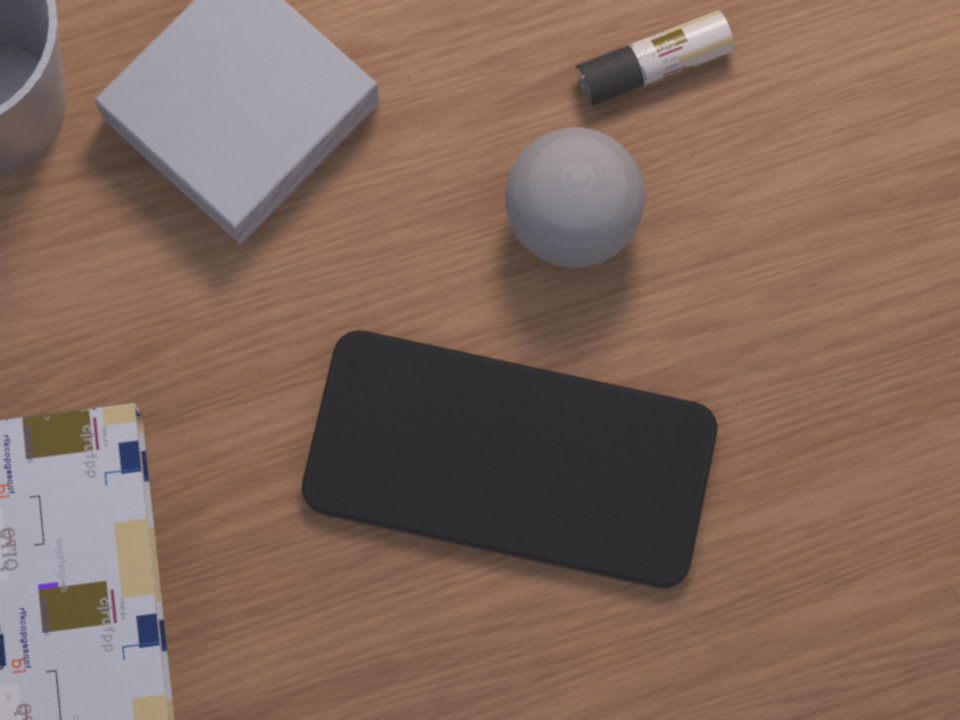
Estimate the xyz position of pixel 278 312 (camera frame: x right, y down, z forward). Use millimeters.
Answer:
(-83, -20, 976)

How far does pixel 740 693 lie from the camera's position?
945 millimetres

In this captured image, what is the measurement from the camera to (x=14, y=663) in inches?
36.22

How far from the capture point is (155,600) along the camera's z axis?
0.945 m

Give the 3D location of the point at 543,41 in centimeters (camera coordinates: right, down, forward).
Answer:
(2.7, -13.5, 100.3)

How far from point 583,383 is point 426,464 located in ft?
0.236

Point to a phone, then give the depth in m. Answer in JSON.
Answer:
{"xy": [510, 459], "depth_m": 0.956}

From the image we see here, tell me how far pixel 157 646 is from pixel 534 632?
0.492ft

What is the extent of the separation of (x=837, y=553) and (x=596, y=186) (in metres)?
0.179

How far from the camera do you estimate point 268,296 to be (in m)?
0.978

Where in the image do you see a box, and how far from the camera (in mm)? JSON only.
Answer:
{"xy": [238, 106], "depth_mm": 966}

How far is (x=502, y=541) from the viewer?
94.9cm

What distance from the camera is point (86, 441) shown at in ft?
3.080

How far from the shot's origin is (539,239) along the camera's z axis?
0.942 m

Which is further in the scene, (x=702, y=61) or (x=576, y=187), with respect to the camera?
(x=702, y=61)

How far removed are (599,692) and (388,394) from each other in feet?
0.482

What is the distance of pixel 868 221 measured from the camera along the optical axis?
98.7cm

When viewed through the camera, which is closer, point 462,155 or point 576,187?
point 576,187
